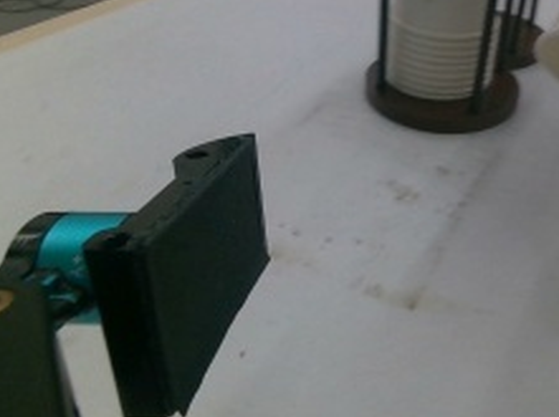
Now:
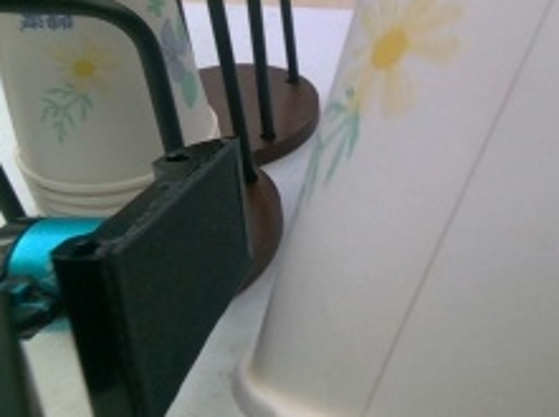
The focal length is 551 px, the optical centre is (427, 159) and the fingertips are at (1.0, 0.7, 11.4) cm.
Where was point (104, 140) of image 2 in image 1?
[450, 6]
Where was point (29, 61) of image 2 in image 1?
out of view
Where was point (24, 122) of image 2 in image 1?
out of view
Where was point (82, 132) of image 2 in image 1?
out of view
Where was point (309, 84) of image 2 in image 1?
[538, 29]
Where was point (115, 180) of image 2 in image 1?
[451, 33]
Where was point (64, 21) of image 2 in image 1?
out of view
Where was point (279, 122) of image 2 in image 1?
[520, 46]
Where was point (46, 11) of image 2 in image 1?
out of view
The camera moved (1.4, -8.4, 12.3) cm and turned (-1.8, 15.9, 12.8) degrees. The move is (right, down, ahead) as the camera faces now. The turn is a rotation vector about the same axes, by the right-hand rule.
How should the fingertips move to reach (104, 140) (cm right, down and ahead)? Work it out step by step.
Same point in image 1: (450, 6)
Lens distortion: small
Without the rotation = (450, 6) rotated by (1.8, -15.9, -12.8) degrees = (257, -2)
Parallax in x = 257 - 104 = 153 px
Pixels from centre = 257 - 427 = -170 px
Depth = (focal length · move right - pixels from centre · move ahead) / parallax = (551 · 1.4 - (-170) · 12.3) / 153 = (771.4 - (-2091)) / 153 = 2862.4 / 153 = 18.7 cm
Right of the camera = (x - centre x) · depth / focal length = (104 - 427) · 18.7 / 551 = -11.0 cm
Down from the camera = (y - centre y) · depth / focal length = (140 - 159) · 18.7 / 551 = -0.6 cm
Offset = (right, down, depth) - fingertips = (-11.0, -0.6, 18.7) - (1.0, 0.7, 11.4) = (-12.0, -1.3, 7.3) cm
Between the fingers? no
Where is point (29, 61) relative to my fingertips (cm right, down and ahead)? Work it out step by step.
Same point in image 1: out of view, so can't triangulate
Depth ≈ 17.1 cm
Right of the camera ≈ -12.5 cm
Down from the camera ≈ -3.1 cm
Offset = (right, down, depth) - fingertips = (-12.5, -3.1, 17.1) - (1.0, 0.7, 11.4) = (-13.5, -3.8, 5.7) cm
Between the fingers? no
